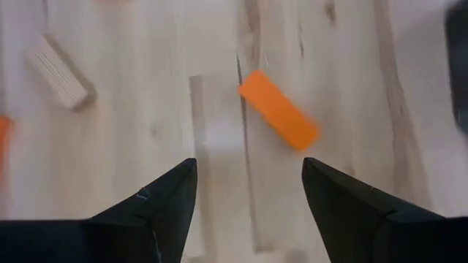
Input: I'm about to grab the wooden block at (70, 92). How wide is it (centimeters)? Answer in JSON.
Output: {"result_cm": 2.4}
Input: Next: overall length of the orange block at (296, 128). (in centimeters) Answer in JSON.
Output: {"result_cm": 7.2}
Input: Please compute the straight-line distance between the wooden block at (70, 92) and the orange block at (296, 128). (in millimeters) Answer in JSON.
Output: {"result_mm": 202}
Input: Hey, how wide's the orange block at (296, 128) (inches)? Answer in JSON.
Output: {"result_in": 0.9}
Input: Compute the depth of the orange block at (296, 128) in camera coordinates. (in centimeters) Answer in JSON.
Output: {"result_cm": 18.7}
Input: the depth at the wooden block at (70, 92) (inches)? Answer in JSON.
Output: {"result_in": 8.4}
